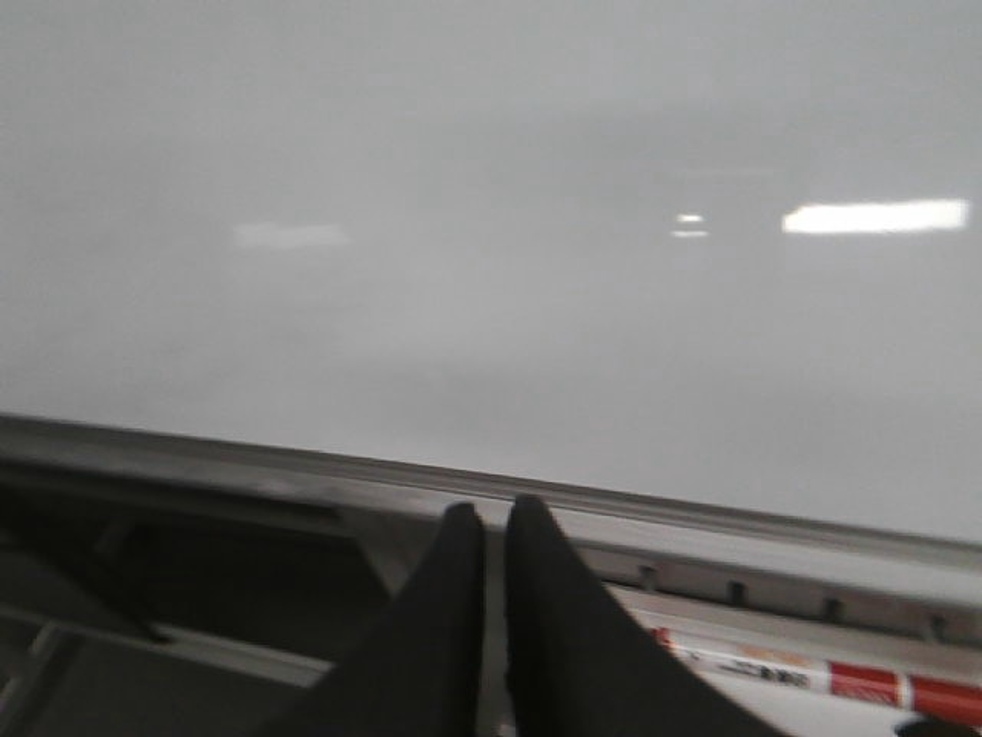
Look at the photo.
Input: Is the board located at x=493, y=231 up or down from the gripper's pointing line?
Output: up
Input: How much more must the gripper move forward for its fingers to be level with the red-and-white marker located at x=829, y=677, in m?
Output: 0.174
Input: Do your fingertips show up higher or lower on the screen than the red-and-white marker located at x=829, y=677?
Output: higher
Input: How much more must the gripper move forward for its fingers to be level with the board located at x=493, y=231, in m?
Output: 0.140
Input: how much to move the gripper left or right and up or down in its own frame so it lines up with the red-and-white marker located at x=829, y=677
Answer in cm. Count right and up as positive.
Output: 15.5, -19.3
